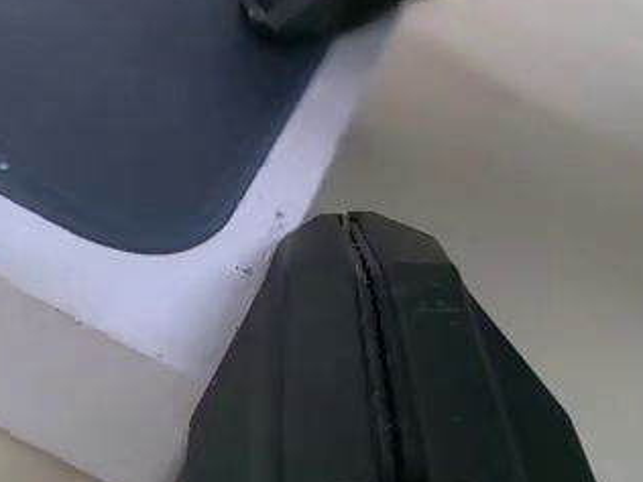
the point at (519, 389) depth estimate (m) = 0.07
the point at (261, 110) distance from lens (m) = 0.12
nearer the camera, the point at (1, 269) or the point at (102, 23) = point at (1, 269)
extra depth of the point at (371, 55) over the point at (265, 222) (m) = 0.03
